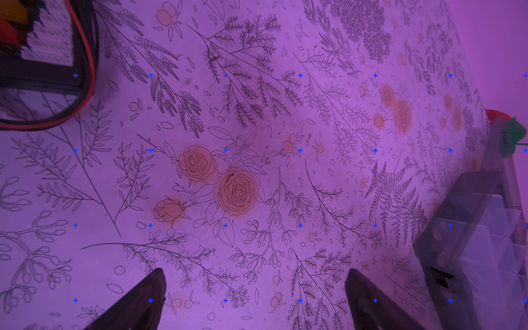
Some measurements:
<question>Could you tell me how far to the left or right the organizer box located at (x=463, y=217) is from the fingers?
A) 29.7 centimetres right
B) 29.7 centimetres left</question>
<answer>A)</answer>
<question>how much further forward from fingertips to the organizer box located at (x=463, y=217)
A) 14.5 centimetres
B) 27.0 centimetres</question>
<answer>A)</answer>
